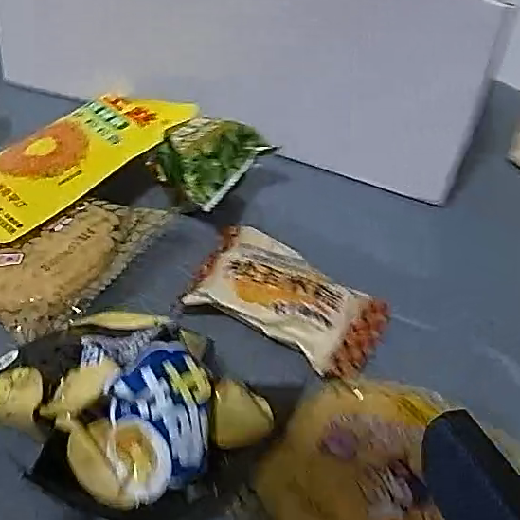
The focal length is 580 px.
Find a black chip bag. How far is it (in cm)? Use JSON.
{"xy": [138, 421], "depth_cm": 14.5}
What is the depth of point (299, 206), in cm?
29.1
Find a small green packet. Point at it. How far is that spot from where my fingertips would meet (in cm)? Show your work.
Where the fingertips would meet: pixel (178, 412), depth ≈ 12.9 cm
Small green packet: pixel (209, 155), depth ≈ 26.0 cm
Ahead = object depth - fingertip depth = 26.0 - 12.9 = 13.1 cm
Right of the fingertips ≈ 1.5 cm
Down from the fingertips ≈ -7.9 cm
Total distance = sqrt(ahead^2 + right^2 + down^2) = sqrt(13.1^2 + 1.5^2 + (-7.9)^2) = 15.4 cm
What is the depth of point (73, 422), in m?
0.148
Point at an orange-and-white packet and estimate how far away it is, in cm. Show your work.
Position in the image: (285, 302)
Opposite edges: (207, 261), (374, 347)
Size in pixels = sqrt((374 - 207)^2 + (347 - 261)^2) = 188 px
Actual size ≈ 7.8 cm
Distance from the camera = focal length * actual size / size in pixels = 580 * 7.8 / 188 = 24.1 cm
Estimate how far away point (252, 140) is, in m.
0.275
